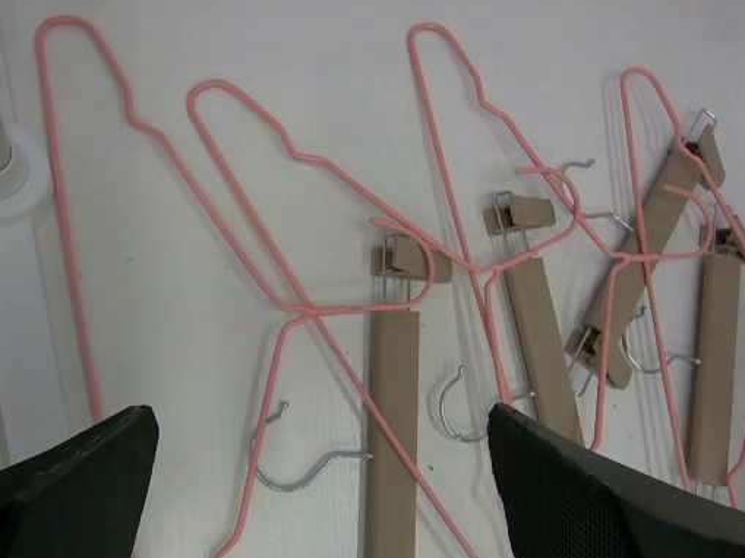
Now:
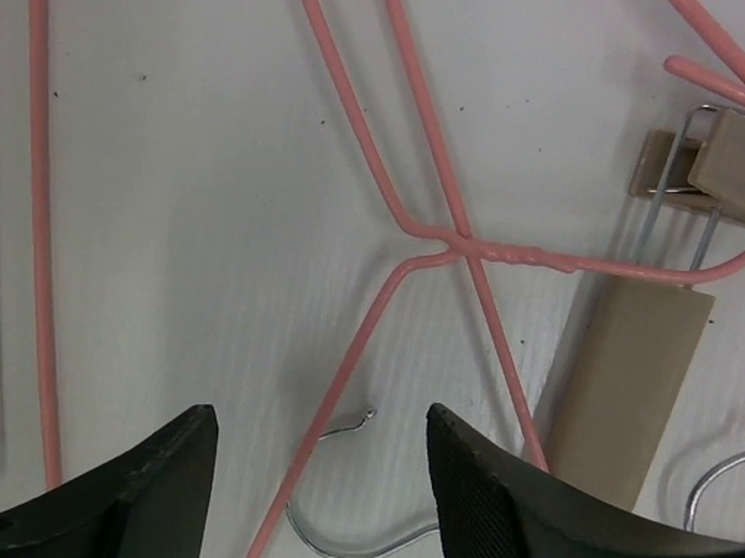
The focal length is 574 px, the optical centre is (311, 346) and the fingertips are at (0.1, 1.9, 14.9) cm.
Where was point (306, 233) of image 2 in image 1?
[232, 322]
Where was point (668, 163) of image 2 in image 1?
[383, 259]
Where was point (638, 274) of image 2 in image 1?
[387, 308]
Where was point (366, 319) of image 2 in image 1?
[273, 358]
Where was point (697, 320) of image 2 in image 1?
[416, 324]
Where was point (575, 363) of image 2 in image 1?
[373, 357]
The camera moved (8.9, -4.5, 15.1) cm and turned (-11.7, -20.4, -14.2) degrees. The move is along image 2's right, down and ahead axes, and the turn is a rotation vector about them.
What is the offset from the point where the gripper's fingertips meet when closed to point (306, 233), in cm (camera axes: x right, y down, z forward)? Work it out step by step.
Match in image 1: (232, 322)
Lens distortion: small
Without the rotation = (232, 322) rotated by (11.7, 20.4, 14.2) degrees = (462, 207)
Shift in x = 462 - 306 = 156 px
Pixels from centre = 462 - 311 = 151 px
Depth = (focal length * move right - pixels from centre * move ahead) / shift = (574 * 8.9 - 151 * 15.1) / 156 = (5108.6 - 2280.1) / 156 = 2828.5 / 156 = 18.1 cm
Right of the camera = (x - centre x) * depth / focal length = (306 - 311) * 18.1 / 574 = -0.2 cm
Down from the camera = (y - centre y) * depth / focal length = (233 - 346) * 18.1 / 574 = -3.6 cm
Offset = (right, down, depth) - fingertips = (-0.2, -3.6, 18.1) - (0.1, 1.9, 14.9) = (-0.3, -5.5, 3.2) cm
Would closing now pinch that exact spot? no
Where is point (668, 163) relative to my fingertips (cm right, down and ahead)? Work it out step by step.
Match in image 1: (383, 259)
Lens distortion: small
Without the rotation = (383, 259) rotated by (11.7, 20.4, 14.2) degrees = (660, 167)
Shift in x = 660 - 668 = -8 px, too small to triangulate
Depth ≈ 16.4 cm
Right of the camera = (x - centre x) * depth / focal length = (668 - 311) * 16.4 / 574 = 10.2 cm
Down from the camera = (y - centre y) * depth / focal length = (163 - 346) * 16.4 / 574 = -5.2 cm
Offset = (right, down, depth) - fingertips = (10.2, -5.2, 16.4) - (0.1, 1.9, 14.9) = (10.1, -7.1, 1.5) cm
Would closing now pinch that exact spot? no
